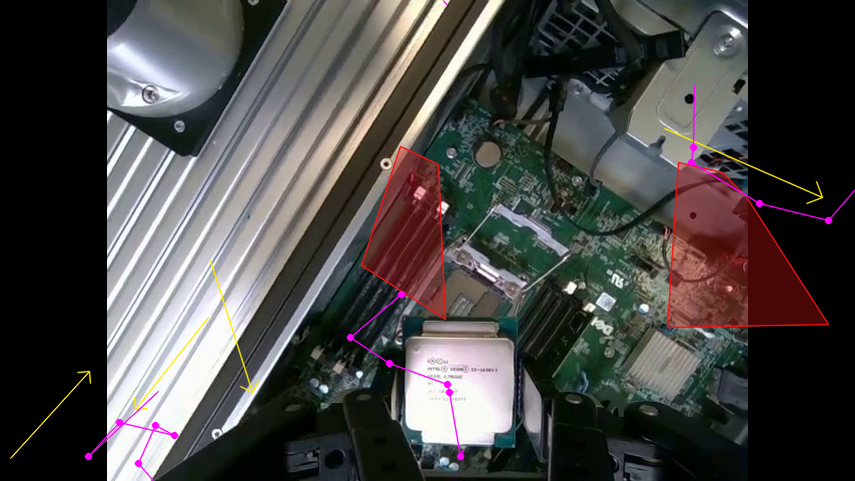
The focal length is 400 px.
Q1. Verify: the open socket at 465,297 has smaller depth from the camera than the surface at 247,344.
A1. No.

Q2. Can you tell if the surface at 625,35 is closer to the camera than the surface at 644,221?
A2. Yes.

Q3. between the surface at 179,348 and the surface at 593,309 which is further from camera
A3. the surface at 179,348

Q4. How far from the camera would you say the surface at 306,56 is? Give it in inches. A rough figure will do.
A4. I'd estimate 13 in.

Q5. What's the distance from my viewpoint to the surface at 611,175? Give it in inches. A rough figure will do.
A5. Somewhere near 13 in.

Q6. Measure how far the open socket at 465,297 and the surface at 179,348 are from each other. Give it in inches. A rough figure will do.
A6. That's roughly 10 in.

